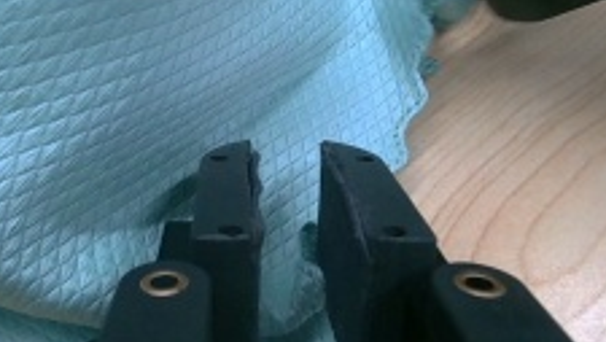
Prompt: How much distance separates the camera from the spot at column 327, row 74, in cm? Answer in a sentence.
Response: The depth is 11.6 cm.

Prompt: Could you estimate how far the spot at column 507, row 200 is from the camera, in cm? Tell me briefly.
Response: 13.2 cm from the camera.

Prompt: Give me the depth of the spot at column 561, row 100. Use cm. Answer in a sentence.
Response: The spot at column 561, row 100 sits about 14.6 cm away.

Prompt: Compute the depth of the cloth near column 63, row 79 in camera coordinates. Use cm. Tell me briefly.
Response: Somewhere near 7.5 cm.

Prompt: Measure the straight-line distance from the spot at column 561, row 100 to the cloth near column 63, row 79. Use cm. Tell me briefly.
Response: Looks like 11.7 cm.

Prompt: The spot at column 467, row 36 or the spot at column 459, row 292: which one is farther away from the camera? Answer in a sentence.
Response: The spot at column 467, row 36 is more distant.

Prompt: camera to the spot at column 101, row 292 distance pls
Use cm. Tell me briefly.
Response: Maybe 8.3 cm.

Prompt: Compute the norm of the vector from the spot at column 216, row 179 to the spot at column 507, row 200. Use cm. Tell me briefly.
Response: Approximately 7.3 cm.

